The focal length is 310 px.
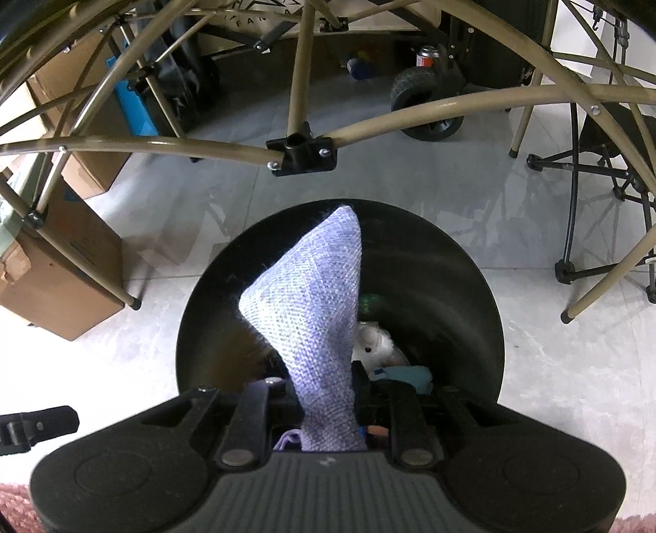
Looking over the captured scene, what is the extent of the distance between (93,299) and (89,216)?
0.640 ft

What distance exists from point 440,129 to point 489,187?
177 millimetres

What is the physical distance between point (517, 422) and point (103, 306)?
68.8 cm

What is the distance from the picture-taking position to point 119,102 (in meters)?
0.659

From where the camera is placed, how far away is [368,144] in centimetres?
65.6

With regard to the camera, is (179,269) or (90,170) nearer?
(179,269)

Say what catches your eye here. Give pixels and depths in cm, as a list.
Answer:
- round black bin (459, 295): 21.6 cm

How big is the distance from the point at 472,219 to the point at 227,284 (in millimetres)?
493

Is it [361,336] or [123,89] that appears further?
[123,89]

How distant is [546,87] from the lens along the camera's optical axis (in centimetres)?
12.6

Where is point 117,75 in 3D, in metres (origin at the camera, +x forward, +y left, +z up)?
(0.130, 0.148, 0.153)

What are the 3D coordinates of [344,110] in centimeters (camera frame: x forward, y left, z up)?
(73.3, -3.9, 50.9)

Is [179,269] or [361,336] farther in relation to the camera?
[179,269]

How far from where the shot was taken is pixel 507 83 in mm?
600

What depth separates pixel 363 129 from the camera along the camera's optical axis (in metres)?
0.189

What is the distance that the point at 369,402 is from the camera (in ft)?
0.312

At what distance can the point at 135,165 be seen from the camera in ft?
2.558

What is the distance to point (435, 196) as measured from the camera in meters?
0.570
